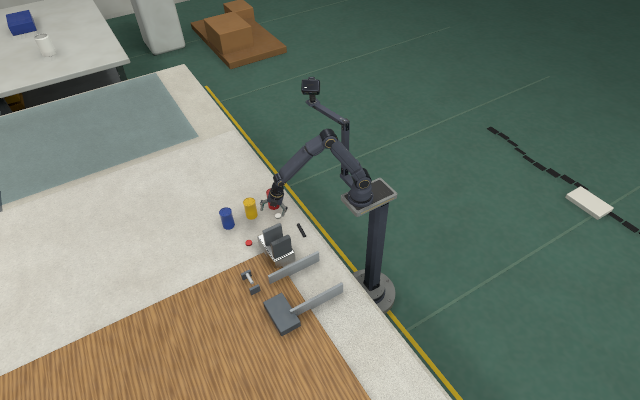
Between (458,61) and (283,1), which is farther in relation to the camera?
(283,1)

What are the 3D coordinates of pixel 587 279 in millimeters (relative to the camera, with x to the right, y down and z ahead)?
(1856, 552, 3013)

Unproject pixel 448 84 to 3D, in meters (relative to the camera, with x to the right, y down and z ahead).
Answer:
(1.440, -1.295, 4.868)

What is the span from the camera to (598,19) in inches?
233.84

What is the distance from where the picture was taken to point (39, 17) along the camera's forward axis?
459.6 centimetres

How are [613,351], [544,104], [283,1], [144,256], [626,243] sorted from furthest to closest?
1. [283,1]
2. [544,104]
3. [626,243]
4. [613,351]
5. [144,256]

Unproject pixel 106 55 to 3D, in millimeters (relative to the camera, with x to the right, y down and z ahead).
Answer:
(-1934, -1309, 3934)

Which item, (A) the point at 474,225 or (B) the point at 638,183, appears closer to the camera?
(A) the point at 474,225

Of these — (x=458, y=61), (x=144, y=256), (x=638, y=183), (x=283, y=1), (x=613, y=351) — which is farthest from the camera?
(x=283, y=1)

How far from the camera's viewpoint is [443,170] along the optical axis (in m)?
3.85

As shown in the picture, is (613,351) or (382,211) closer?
(382,211)

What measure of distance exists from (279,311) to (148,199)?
1.15 meters

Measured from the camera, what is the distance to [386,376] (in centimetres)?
178.8

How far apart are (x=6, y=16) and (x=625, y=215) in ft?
19.64

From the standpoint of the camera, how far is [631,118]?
4.32 m

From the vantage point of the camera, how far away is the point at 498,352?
2663 mm

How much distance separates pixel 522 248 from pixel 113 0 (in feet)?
20.91

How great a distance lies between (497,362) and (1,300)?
2708 millimetres

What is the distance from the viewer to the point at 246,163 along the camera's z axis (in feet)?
9.10

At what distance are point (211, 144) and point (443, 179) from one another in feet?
6.57

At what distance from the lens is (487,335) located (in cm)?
274.3

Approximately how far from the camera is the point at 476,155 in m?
3.99

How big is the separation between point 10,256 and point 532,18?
6544 mm
